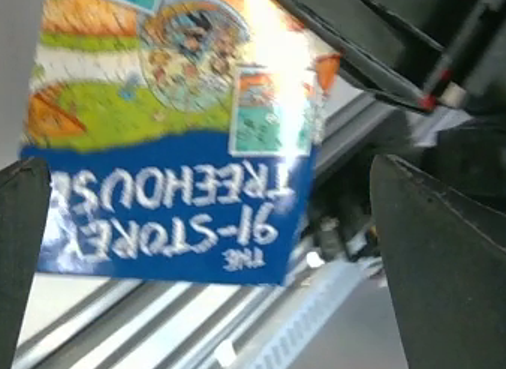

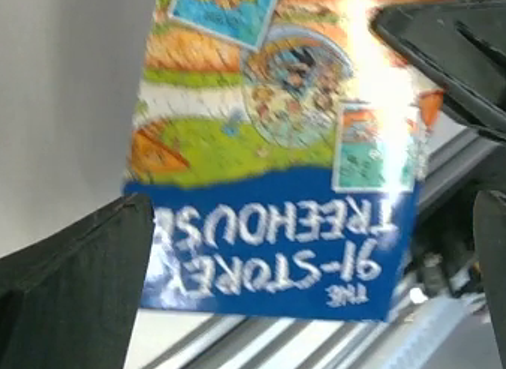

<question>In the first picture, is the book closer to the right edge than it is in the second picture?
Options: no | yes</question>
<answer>no</answer>
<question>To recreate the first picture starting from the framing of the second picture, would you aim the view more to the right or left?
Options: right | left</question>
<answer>right</answer>
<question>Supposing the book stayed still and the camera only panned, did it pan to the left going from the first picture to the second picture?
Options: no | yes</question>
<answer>yes</answer>
